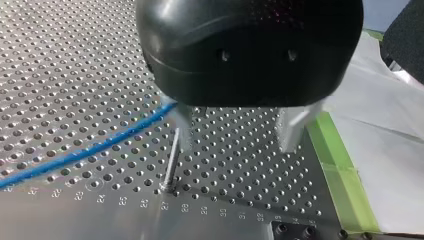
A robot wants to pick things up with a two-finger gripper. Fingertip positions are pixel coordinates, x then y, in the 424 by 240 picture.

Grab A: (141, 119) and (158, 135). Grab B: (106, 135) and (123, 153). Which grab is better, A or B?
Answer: B

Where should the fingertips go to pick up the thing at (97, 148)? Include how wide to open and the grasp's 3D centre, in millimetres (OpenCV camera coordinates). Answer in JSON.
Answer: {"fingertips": [[98, 139], [114, 157]], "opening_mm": 30, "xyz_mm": [-118, 20, 328]}

